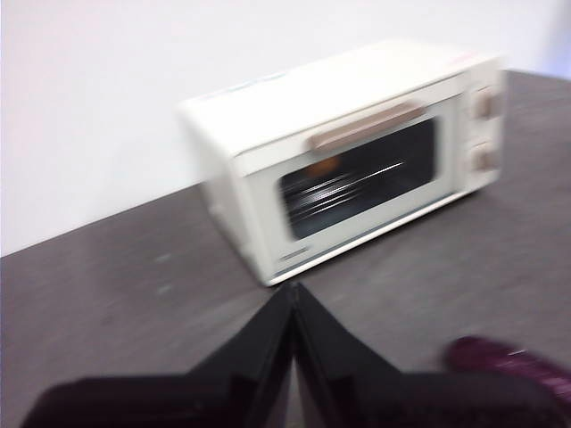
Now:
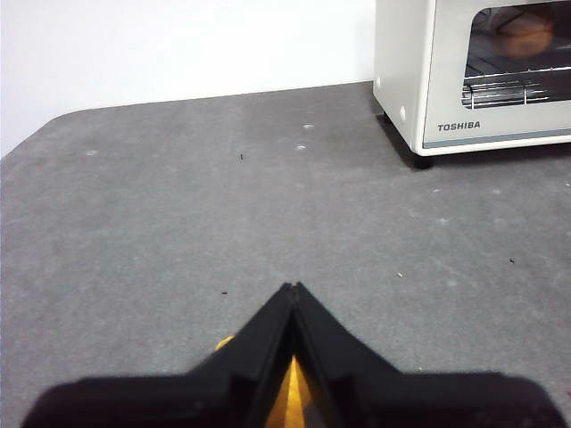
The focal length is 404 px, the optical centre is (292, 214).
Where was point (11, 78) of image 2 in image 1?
out of view
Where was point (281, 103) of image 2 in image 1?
[126, 232]
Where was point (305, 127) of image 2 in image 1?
[160, 259]
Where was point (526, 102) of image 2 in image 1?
[338, 221]
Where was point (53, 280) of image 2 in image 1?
out of view
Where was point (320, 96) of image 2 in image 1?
[164, 213]
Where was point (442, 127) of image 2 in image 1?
[282, 258]
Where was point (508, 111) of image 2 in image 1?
[327, 231]
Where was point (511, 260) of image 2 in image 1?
hidden
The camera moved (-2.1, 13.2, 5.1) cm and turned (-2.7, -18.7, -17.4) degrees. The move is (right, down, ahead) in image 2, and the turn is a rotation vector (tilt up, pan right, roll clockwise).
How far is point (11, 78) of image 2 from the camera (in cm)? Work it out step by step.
Same point in image 1: out of view, so can't triangulate
Estimated depth ≈ 69.6 cm
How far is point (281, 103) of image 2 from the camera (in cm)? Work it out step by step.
Same point in image 1: (126, 232)
Lens distortion: small
With the camera's turn undone = (126, 232) rotated by (2.7, 18.7, 17.4) degrees = (269, 185)
Parallax in y = 185 − 103 = 82 px
Pixels from centre = 185 − 214 = -29 px
Depth = (focal length × move down − pixels from centre × move ahead) ÷ parallax = (404 × 13.2 − (-29) × 5.1) ÷ 82 = (5332.8 − (-147.9)) ÷ 82 = 5480.7 ÷ 82 = 66.8 cm
